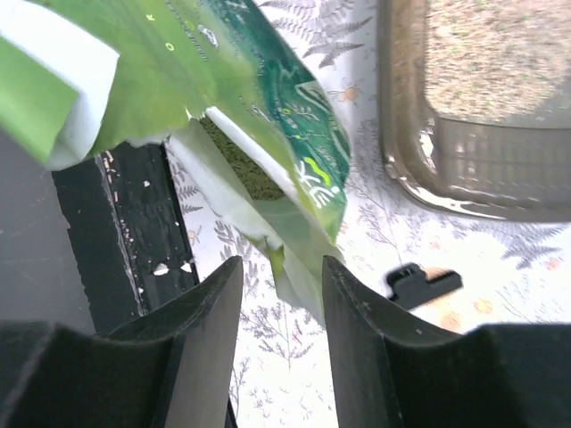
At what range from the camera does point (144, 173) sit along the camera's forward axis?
364mm

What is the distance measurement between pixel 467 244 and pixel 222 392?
320 millimetres

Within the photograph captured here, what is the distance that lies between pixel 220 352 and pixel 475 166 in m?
0.248

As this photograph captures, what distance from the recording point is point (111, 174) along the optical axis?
1.197ft

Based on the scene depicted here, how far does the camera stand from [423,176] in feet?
0.885

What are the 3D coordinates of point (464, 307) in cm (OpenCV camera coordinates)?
(18.4, 9.2, 35.8)

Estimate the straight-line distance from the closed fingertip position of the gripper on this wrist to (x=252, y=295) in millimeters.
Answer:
227

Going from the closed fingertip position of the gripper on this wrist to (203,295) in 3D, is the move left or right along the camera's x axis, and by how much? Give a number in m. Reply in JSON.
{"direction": "left", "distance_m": 0.022}

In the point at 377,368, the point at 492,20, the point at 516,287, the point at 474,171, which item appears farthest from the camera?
the point at 516,287

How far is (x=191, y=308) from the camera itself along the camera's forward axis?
89mm

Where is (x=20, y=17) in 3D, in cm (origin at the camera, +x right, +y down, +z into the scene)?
(-6.1, -4.6, 8.0)

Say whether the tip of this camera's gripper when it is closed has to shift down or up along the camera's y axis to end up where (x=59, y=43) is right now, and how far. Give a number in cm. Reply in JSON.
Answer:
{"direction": "up", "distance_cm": 6.1}

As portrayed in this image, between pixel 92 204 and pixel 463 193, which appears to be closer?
pixel 463 193

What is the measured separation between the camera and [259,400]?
37.2cm

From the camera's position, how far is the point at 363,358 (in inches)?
3.00

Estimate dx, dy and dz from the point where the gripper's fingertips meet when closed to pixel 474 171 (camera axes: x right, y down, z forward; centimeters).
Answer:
(14.7, -5.5, 12.0)

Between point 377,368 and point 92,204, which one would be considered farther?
point 92,204

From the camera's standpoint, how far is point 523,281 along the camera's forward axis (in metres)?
0.354

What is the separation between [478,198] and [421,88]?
0.096 m

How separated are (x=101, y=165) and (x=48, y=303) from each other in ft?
0.528

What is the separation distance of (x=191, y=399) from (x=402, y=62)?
0.266 meters

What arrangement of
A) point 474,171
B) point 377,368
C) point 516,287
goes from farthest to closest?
point 516,287
point 474,171
point 377,368

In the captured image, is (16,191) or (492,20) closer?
(492,20)

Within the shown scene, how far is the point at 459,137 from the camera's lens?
0.270 metres

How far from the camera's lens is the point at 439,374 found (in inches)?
1.83

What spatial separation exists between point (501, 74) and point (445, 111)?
0.057 metres

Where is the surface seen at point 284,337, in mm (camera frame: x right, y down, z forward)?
(-2, 125, 367)
